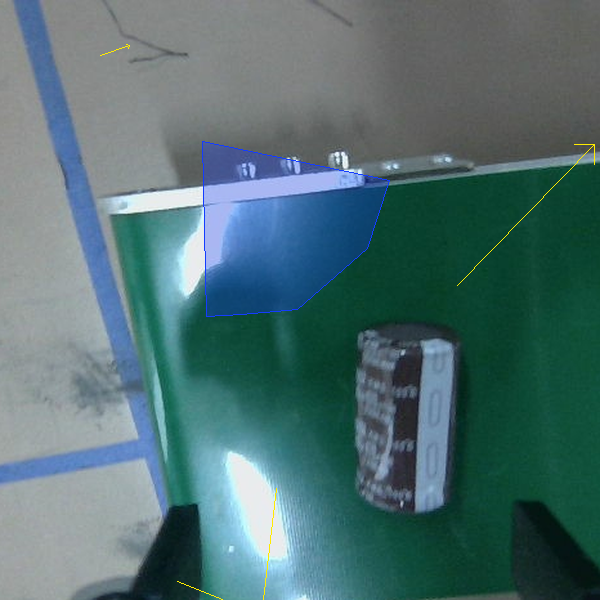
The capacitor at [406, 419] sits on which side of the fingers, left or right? right
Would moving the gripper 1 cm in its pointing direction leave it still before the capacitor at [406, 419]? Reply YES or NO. YES
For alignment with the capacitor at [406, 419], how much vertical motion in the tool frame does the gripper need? up: 2.1 cm
